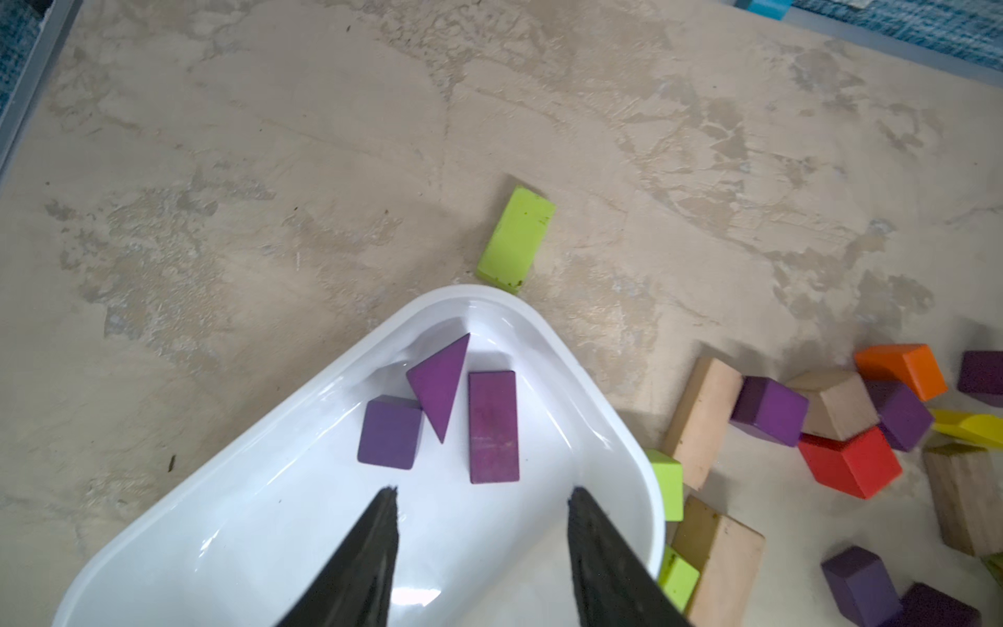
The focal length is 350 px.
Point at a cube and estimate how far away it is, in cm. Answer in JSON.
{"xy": [389, 432], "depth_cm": 18.2}
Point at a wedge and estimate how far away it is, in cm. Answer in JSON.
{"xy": [441, 379], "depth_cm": 18.8}
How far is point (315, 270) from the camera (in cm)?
22.0
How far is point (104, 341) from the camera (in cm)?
20.7
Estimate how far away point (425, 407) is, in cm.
18.6
